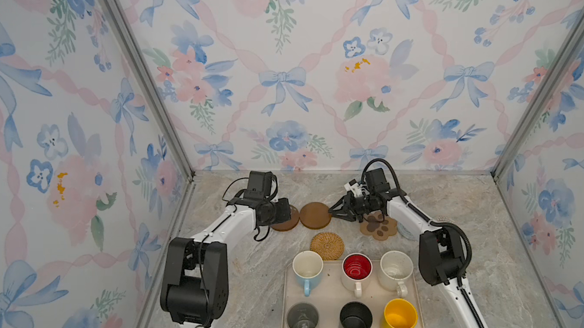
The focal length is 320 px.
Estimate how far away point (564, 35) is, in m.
0.871
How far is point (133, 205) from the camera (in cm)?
91.2
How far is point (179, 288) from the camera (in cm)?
51.4
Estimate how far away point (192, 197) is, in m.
1.181
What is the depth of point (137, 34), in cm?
87.6
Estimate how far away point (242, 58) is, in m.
0.935
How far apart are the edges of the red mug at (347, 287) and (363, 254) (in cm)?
10.4
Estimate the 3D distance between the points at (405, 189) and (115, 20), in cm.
98.8
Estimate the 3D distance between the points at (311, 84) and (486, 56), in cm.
51.2
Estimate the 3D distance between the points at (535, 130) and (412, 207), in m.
0.561
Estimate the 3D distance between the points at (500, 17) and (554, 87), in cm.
28.2
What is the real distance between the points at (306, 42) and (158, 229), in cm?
75.6
